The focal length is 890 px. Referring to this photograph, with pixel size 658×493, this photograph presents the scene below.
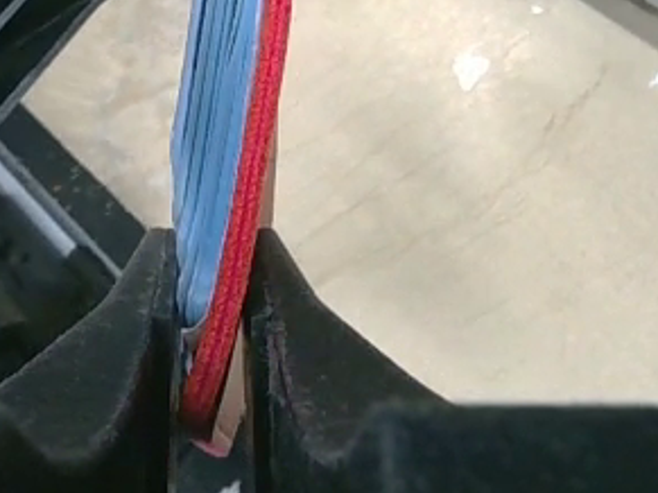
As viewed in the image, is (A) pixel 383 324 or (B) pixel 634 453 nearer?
(B) pixel 634 453

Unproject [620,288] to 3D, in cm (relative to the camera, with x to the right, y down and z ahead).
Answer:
(13.0, 1.8, 42.0)

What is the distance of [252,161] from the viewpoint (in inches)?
4.58

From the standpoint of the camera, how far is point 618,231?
1.379ft

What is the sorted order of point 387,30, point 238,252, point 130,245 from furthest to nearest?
1. point 130,245
2. point 387,30
3. point 238,252

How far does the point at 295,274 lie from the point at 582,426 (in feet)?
0.287

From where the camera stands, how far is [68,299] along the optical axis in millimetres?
502

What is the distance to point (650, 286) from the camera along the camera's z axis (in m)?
0.416

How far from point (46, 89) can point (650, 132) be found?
345 millimetres

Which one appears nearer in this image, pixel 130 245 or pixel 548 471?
pixel 548 471

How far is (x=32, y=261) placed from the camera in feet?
1.705

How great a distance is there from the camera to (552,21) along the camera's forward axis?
428 millimetres

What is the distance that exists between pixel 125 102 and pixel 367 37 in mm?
152

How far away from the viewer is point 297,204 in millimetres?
476

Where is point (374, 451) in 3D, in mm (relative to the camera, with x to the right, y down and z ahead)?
(2, 9, 41)

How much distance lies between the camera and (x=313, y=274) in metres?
0.473

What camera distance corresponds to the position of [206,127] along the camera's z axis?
0.124 metres

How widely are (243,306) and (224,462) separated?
384 millimetres

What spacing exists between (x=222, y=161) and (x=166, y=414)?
37mm

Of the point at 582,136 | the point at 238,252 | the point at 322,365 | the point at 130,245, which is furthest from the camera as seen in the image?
the point at 130,245

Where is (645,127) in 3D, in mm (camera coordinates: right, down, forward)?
(141, -54, 415)

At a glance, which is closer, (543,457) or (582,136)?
(543,457)

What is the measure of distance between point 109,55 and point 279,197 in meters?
0.142
